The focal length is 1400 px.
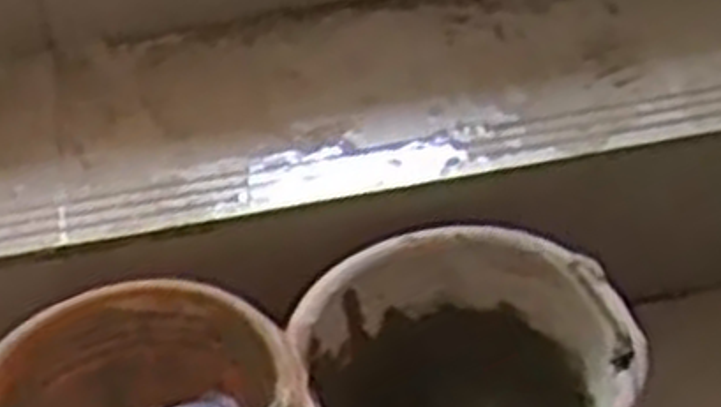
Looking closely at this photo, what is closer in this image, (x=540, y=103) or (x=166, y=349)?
(x=166, y=349)

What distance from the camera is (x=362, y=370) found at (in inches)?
42.26

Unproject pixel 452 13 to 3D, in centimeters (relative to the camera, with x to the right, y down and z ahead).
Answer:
(8.0, -16.7, 124.3)

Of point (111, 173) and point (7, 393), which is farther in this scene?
point (111, 173)

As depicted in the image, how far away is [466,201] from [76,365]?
0.34 meters

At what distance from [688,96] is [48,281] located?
521mm

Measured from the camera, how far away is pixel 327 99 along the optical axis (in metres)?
1.20

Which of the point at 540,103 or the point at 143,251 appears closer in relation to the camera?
the point at 143,251

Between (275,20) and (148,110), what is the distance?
0.14 m

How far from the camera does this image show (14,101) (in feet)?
4.03

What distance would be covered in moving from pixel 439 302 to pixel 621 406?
0.18 metres

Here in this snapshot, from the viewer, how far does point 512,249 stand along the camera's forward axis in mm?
1032

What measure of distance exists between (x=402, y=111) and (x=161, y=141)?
0.655ft

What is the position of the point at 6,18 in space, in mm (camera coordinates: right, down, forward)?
(-309, -161, 1218)

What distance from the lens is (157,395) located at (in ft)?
3.47

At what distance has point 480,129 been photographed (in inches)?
45.10

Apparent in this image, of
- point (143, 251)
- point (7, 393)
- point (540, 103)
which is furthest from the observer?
point (540, 103)

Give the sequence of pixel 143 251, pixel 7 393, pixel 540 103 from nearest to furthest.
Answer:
1. pixel 7 393
2. pixel 143 251
3. pixel 540 103

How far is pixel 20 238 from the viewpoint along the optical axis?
1078 mm

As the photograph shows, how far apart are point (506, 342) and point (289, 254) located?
0.19 metres

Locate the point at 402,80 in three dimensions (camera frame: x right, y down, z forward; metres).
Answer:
(0.037, -0.107, 1.225)

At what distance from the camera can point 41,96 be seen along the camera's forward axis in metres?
1.22

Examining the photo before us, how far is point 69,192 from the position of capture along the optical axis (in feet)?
3.62
